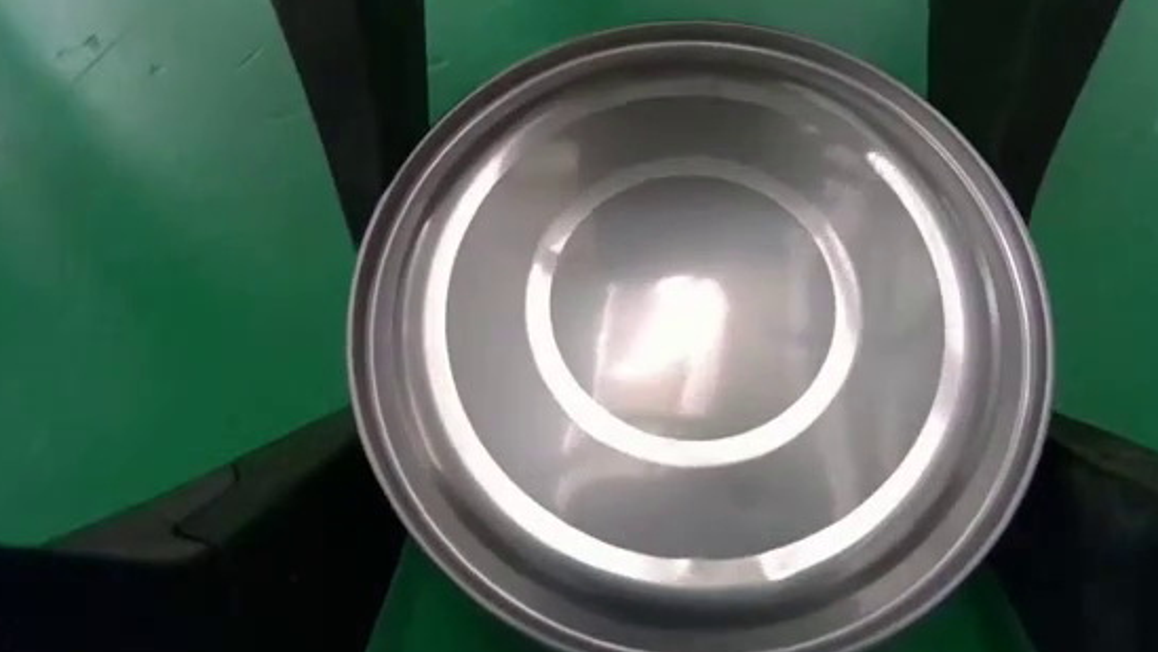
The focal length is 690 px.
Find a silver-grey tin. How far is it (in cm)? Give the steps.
Location: (703, 347)
Edges: (349, 343), (1049, 343)
Size in pixels = 1049 − 349 = 700 px
Physical size ≈ 8.1 cm
Distance from the camera = focal length × physical size ÷ size in pixels = 690 × 8.1 ÷ 700 = 8.0 cm
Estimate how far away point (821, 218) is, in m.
0.089
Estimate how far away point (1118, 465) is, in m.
0.074
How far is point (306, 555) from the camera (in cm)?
7.1
